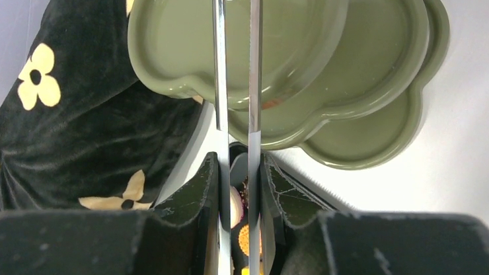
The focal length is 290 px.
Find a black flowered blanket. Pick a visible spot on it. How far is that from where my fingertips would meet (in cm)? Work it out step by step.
Where the fingertips would meet: pixel (241, 158), depth ≈ 15.0 cm
Black flowered blanket: pixel (88, 135), depth ≈ 42.5 cm
Ahead = object depth − fingertip depth = 42.5 − 15.0 = 27.5 cm
Right of the fingertips ≈ -23.1 cm
Down from the fingertips ≈ -0.3 cm
Straight-line distance = √(ahead² + right² + down²) = √(27.5² + (-23.1)² + (-0.3)²) = 35.9 cm
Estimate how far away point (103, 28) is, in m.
0.398
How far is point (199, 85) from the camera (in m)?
0.190
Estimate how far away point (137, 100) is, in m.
0.435
